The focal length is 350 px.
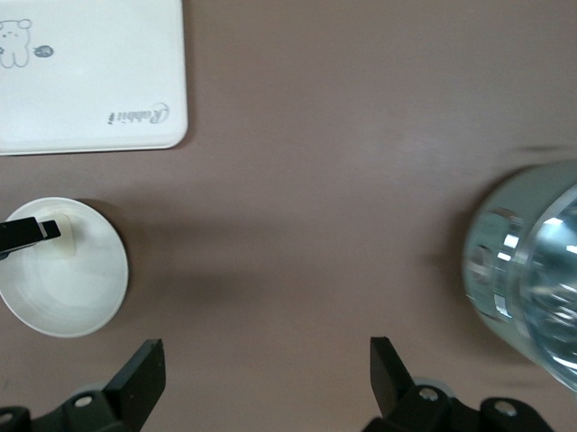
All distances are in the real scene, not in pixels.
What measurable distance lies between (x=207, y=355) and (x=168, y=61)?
1.342 ft

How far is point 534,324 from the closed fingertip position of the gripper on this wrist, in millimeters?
303

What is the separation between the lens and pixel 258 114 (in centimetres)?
46.1

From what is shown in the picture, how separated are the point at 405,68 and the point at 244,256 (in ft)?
1.059

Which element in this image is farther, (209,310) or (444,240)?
(209,310)

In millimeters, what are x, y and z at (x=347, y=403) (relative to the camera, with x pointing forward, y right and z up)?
(486, 80, -262)

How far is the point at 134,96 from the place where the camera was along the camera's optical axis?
465 mm

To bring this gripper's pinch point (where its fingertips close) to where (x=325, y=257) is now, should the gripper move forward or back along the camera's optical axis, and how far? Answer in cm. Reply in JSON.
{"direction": "forward", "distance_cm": 30.7}

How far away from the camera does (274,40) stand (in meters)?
0.450

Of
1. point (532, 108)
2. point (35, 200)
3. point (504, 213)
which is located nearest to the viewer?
point (504, 213)

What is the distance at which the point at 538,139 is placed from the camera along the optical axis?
43.5cm

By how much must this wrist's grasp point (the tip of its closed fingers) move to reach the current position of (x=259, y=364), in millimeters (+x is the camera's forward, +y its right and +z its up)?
(328, -34, -149)

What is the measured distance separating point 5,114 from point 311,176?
1.440 ft

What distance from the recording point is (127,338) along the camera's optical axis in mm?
506

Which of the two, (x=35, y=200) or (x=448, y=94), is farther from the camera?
(x=35, y=200)

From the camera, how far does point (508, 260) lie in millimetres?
343

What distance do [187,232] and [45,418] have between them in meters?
0.386

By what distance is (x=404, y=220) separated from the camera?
45.8 centimetres

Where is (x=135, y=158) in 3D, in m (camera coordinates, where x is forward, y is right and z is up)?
(0.480, -0.214, 0.081)

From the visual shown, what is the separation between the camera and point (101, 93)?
1.539 ft

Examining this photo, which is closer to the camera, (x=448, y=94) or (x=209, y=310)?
(x=448, y=94)

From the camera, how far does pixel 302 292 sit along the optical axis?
477 mm

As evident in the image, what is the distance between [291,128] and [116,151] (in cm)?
24.5

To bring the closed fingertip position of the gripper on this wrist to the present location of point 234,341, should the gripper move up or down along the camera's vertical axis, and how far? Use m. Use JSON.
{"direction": "down", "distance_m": 0.116}

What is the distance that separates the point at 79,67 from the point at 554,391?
77.1cm

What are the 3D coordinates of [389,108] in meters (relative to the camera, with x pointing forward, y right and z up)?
(0.446, 0.127, 0.140)

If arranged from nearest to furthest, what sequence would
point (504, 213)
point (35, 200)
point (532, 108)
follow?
point (504, 213) < point (532, 108) < point (35, 200)
